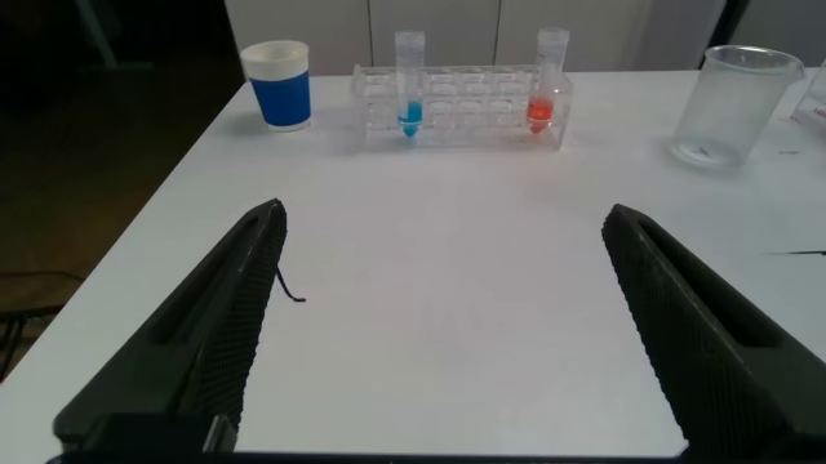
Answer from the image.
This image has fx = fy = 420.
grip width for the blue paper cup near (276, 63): 6.2 centimetres
